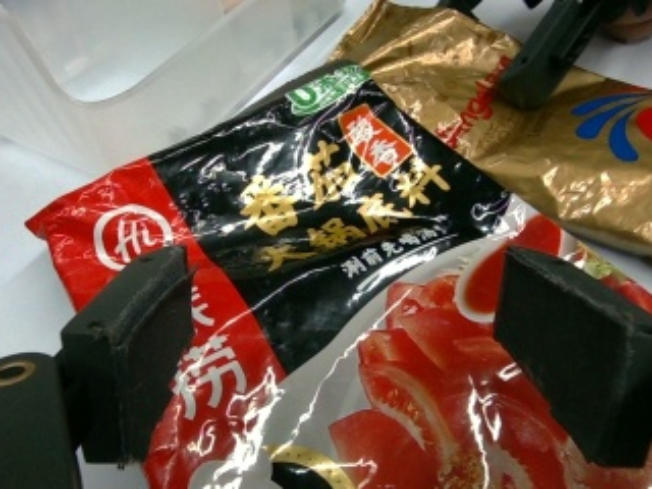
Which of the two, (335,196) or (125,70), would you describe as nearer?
(335,196)

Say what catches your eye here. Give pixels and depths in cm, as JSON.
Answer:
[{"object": "red-and-black packet", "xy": [322, 253], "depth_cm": 14.1}]

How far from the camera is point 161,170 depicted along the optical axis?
0.533 ft

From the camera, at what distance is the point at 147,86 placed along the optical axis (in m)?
0.173

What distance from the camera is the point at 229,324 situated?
0.120m

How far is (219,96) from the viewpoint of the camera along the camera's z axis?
0.218 meters

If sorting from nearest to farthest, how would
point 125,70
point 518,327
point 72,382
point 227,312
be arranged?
point 72,382, point 518,327, point 227,312, point 125,70

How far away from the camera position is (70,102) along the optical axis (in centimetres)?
15.8

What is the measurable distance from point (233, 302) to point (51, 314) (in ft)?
0.290

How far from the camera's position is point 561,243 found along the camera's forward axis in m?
0.138

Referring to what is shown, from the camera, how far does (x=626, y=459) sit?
6.9cm

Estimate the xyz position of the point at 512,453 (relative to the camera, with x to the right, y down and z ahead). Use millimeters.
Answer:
(38, 43, 93)

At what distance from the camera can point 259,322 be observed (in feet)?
0.399

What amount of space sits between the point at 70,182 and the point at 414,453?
0.197 m

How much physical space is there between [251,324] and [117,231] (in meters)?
0.066

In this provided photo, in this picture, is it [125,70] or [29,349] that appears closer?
[29,349]

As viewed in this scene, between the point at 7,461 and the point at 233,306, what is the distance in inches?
3.08

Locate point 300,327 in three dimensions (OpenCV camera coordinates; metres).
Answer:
(-0.007, 0.023, 0.123)
